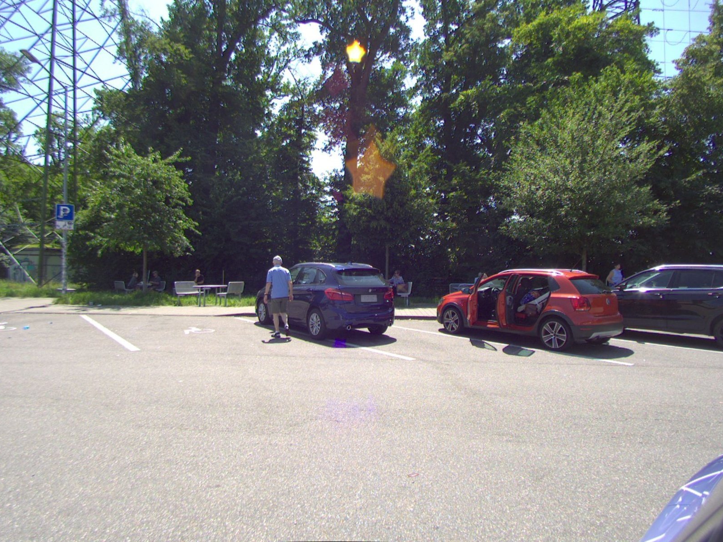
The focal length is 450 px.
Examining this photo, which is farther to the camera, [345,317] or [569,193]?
[569,193]

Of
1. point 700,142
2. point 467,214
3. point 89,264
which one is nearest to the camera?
point 700,142

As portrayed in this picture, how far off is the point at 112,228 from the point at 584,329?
16.0 m

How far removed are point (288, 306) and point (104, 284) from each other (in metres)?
25.2

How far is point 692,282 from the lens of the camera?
31.2ft

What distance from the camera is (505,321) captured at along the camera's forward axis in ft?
28.9

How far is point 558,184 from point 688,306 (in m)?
8.81

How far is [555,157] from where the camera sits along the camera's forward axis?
1869cm

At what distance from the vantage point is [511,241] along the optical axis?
977 inches

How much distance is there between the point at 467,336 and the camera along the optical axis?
9.86 m

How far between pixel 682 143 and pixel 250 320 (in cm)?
2160

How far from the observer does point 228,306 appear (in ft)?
50.8

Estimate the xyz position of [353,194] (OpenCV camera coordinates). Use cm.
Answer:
(-34, -294, 1797)

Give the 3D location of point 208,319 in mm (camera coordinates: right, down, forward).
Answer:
(-4237, 1287, 12202)

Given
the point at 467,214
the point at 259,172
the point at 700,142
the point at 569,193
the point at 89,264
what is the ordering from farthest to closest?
the point at 89,264, the point at 259,172, the point at 467,214, the point at 700,142, the point at 569,193

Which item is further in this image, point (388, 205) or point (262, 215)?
point (262, 215)

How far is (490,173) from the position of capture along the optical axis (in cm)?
2687

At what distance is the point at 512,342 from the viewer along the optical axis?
30.4ft

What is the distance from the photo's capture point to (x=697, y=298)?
9.26 metres

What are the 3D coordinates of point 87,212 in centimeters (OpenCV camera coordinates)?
(-1799, -370, 2843)

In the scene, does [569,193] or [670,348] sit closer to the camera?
[670,348]

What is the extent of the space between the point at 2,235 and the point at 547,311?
48.7 metres

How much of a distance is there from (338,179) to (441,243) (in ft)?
27.5
